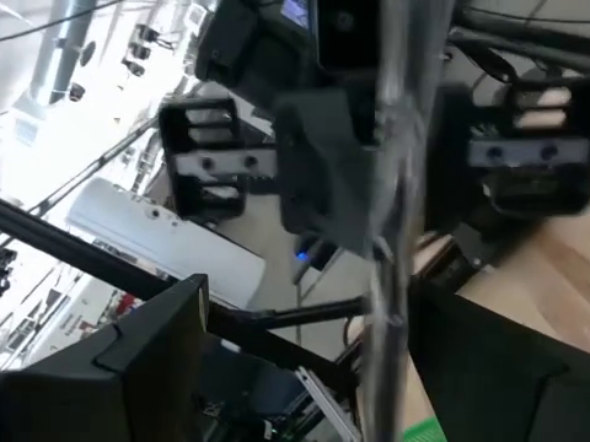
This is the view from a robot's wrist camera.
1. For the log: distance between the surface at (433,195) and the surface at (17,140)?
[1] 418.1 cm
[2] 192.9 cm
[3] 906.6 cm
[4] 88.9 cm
[1] 418.1 cm
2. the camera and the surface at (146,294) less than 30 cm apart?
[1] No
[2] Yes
[1] No
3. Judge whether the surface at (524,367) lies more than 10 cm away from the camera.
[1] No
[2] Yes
[1] No
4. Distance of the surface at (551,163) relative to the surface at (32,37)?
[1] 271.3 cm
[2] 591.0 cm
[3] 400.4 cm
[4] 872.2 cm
[3] 400.4 cm
